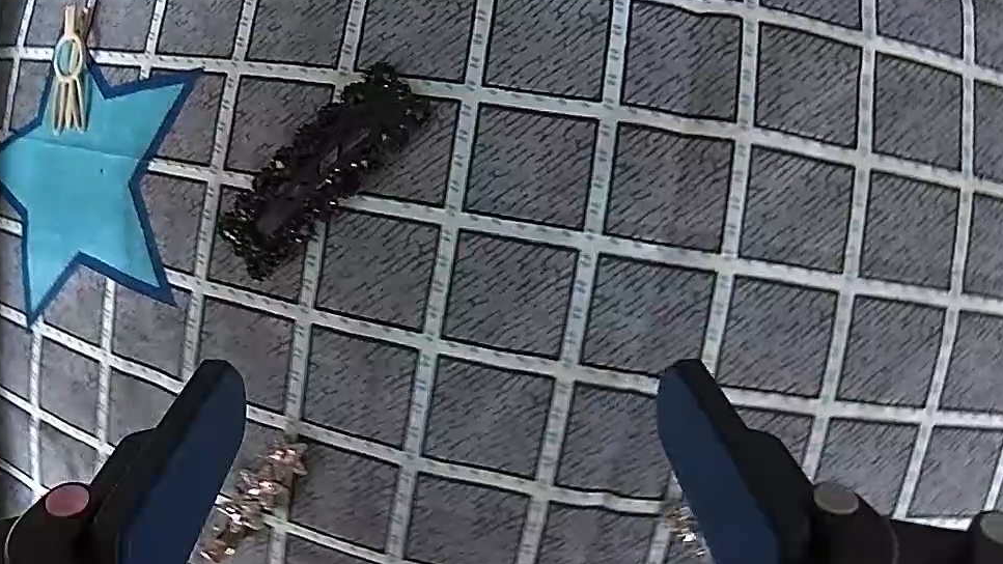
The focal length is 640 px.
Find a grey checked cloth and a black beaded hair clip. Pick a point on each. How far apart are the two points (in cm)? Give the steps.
Grey checked cloth: at (860, 144), depth ≈ 16.9 cm
Black beaded hair clip: at (359, 130), depth ≈ 19.8 cm
Difference across the image ≈ 15.6 cm
Depth difference = 19.8 - 16.9 = 2.9 cm
Total distance = √(difference across the image² + depth difference²) = √(15.6² + 2.9²) = 15.9 cm
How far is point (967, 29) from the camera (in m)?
0.16
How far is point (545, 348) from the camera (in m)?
0.19
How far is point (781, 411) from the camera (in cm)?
16.9
